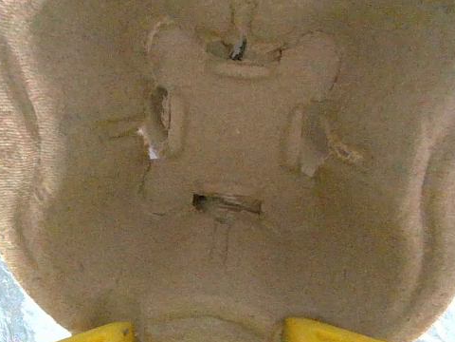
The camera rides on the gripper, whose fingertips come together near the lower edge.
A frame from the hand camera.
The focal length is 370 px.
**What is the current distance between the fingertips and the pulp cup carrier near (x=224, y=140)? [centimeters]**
Estimated at 5.8 cm.

